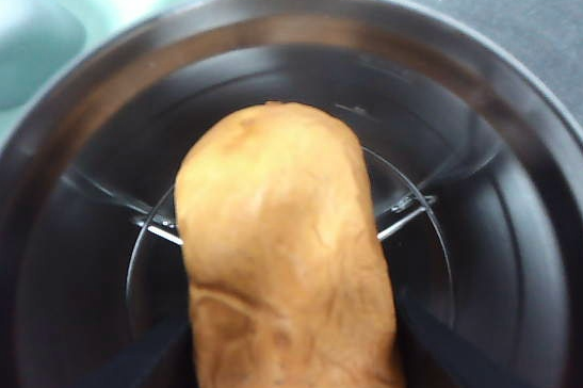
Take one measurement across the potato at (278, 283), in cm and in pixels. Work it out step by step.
Physical span ≈ 4.4 cm
Edges: (189, 296), (386, 269)
Span in the image = √((386 - 189)² + (296 - 269)²) = 199 px
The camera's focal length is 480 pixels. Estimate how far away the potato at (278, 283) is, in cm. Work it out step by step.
Depth = focal length · physical span / span in the image = 480 · 4.4 / 199 = 10.6 cm
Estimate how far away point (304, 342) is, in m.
0.100
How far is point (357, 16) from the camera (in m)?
0.107
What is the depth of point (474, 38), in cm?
10.7
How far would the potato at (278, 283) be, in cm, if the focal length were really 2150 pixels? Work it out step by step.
Depth = focal length · physical span / span in the image = 2150 · 4.4 / 199 = 47.5 cm
